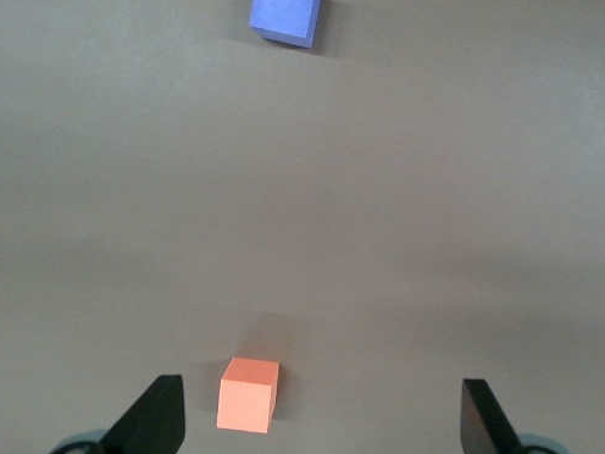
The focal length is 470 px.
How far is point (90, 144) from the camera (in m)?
0.553
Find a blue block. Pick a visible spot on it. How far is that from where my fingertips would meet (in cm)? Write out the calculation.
Where the fingertips would meet: at (326, 387), depth ≈ 16.4 cm
Blue block: at (286, 3), depth ≈ 47.6 cm
Ahead = object depth - fingertip depth = 47.6 - 16.4 = 31.2 cm
Right of the fingertips ≈ -6.2 cm
Down from the fingertips ≈ -27.5 cm
Distance = sqrt(ahead^2 + right^2 + down^2) = sqrt(31.2^2 + (-6.2)^2 + (-27.5)^2) = 42.0 cm
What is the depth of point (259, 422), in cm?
55.8
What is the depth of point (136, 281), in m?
0.584
